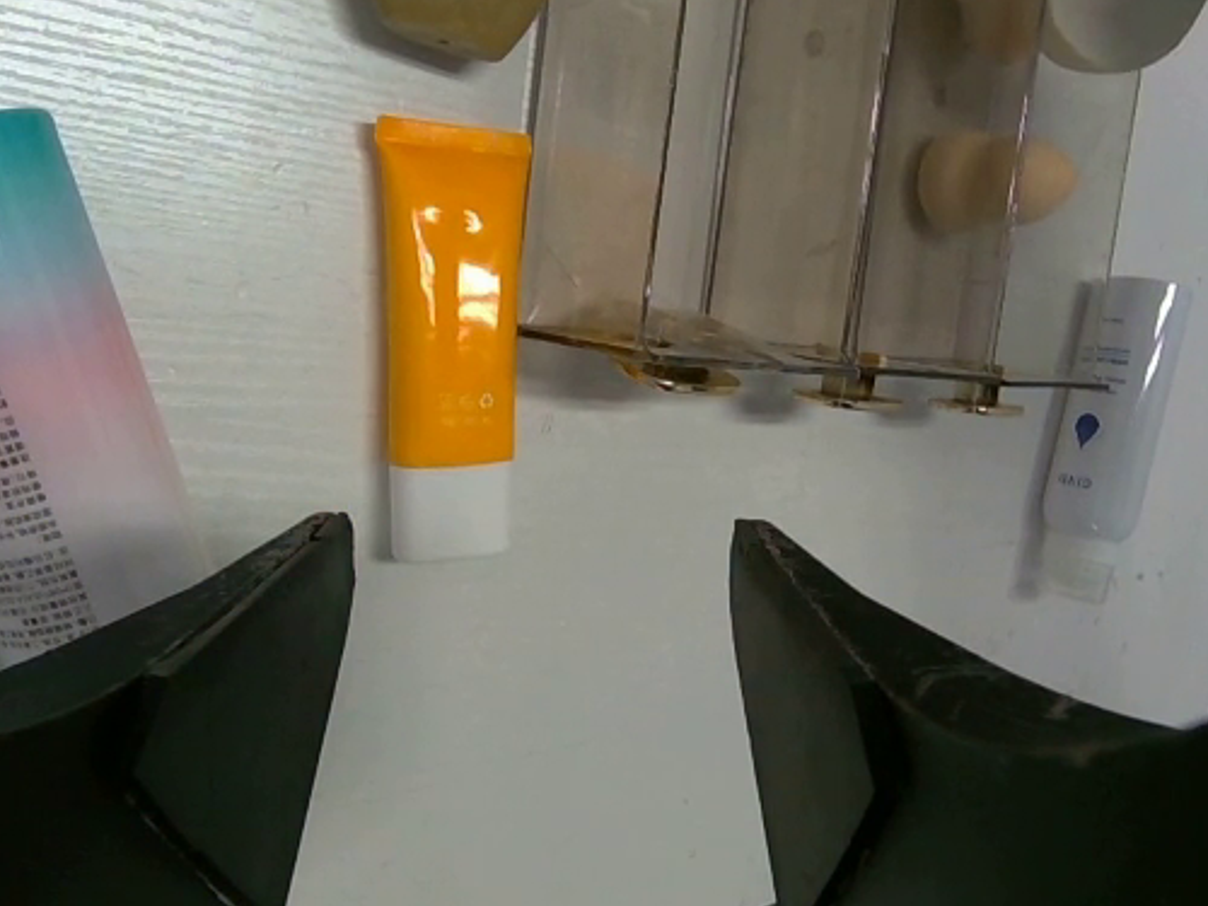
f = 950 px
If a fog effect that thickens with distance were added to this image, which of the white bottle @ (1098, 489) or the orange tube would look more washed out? the white bottle
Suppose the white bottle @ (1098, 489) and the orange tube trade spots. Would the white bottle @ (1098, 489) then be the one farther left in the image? yes
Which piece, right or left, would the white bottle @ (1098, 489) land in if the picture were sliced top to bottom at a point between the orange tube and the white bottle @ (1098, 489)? right
